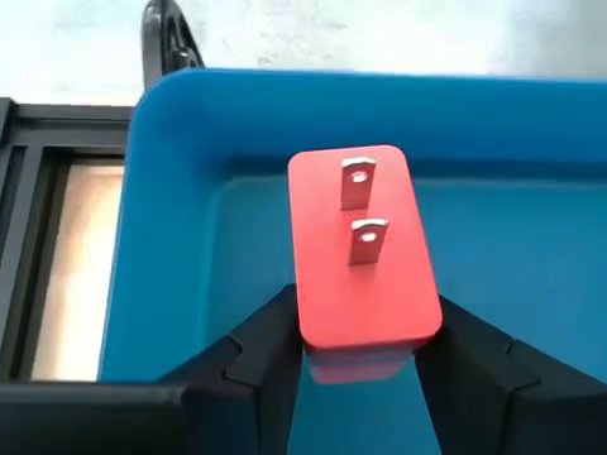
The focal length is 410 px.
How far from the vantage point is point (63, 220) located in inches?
7.32

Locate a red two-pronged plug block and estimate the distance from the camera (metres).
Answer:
[363,247], 0.078 metres

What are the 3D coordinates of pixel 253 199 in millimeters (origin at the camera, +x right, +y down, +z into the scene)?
(-22, -13, 187)

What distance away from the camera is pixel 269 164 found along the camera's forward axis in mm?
183

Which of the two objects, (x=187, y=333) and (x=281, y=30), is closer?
(x=187, y=333)

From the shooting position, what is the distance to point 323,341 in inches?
3.08

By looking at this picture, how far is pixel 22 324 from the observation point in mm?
167

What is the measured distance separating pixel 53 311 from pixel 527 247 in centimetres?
20.9

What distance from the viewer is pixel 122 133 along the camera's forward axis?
0.620 feet

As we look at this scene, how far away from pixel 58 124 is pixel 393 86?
15.2 centimetres

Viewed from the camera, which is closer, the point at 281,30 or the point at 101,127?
the point at 101,127

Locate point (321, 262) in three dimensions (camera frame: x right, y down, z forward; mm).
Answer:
(4, 7, 85)

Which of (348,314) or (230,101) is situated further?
(230,101)

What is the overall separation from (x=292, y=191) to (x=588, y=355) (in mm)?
159

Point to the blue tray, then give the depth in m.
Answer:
[176,240], 0.155 m

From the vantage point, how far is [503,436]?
0.195ft

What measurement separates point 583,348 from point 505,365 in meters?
0.141

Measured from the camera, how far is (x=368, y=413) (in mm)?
164

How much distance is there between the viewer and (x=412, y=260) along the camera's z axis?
8.4 cm
